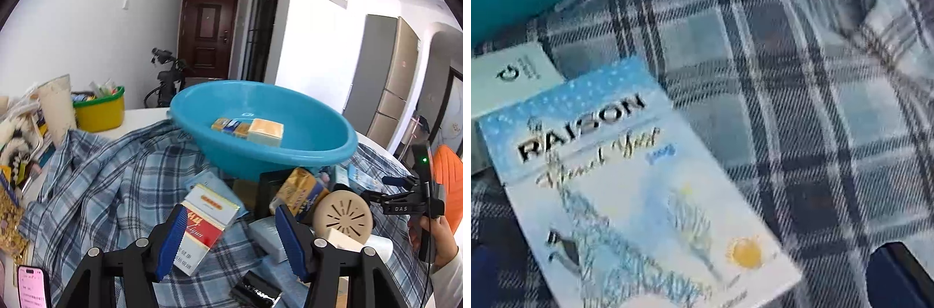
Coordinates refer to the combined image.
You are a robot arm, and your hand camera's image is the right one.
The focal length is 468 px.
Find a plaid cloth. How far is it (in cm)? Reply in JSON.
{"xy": [908, 60], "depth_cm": 19.3}
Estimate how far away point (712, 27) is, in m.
0.18
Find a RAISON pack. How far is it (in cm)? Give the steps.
Location: (635, 206)
Edge pixels: (537, 264), (716, 161)
Apparent span = sqrt((716 - 537)^2 + (264 - 161)^2) = 207 px
Physical span: about 5.3 cm
Distance from the camera = focal length * physical span / apparent span = 468 * 5.3 / 207 = 12.0 cm
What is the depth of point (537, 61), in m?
0.15
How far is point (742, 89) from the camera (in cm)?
16.5
